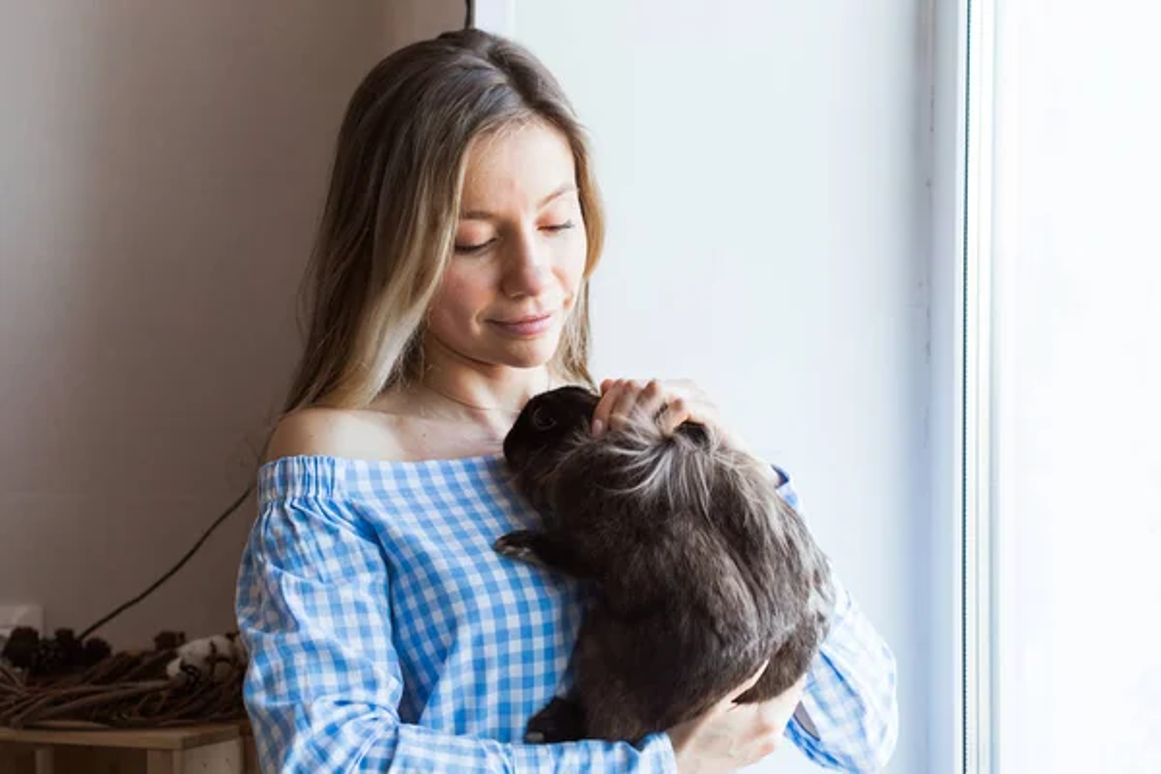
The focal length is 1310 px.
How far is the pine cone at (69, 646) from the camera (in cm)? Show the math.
Endpoints: (64, 627), (74, 667)
Physical size ≈ 6.6 cm
Size in pixels = √((74 - 64)² + (667 - 627)²) = 41 px
Depth = focal length × physical size / size in pixels = 1310 × 6.6 / 41 = 210.9 cm
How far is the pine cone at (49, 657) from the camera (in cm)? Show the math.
Endpoints: (55, 631), (55, 674)
Physical size ≈ 6.8 cm
Size in pixels = 674 - 631 = 43 px
Depth = focal length × physical size / size in pixels = 1310 × 6.8 / 43 = 207.2 cm
